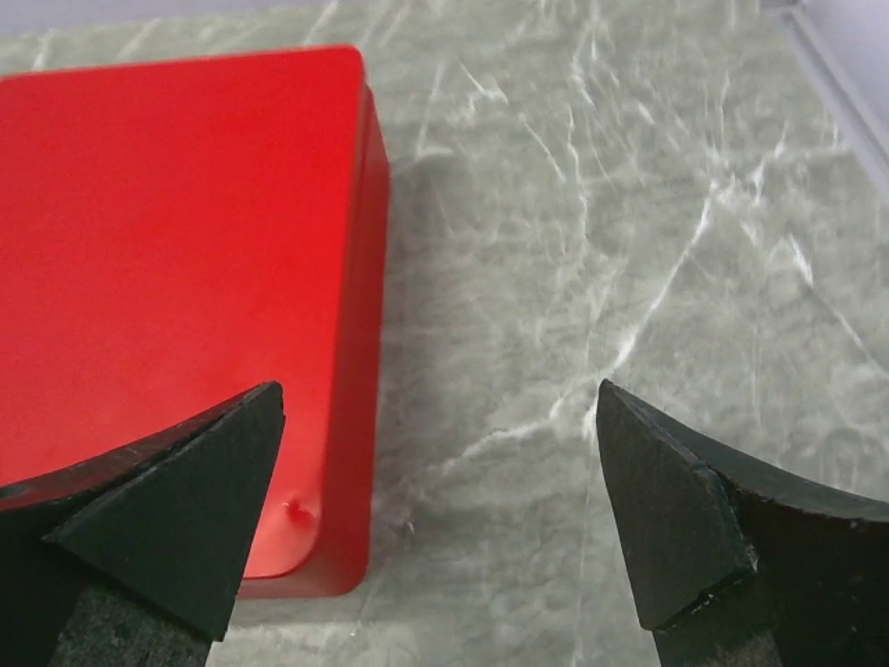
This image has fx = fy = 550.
How far ahead of your fingertips is the red box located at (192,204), counting only the way the gripper faces in centimeters?
=> about 10.4 centimeters
The gripper must shift which way to line up with the red box, left or right?
=> left
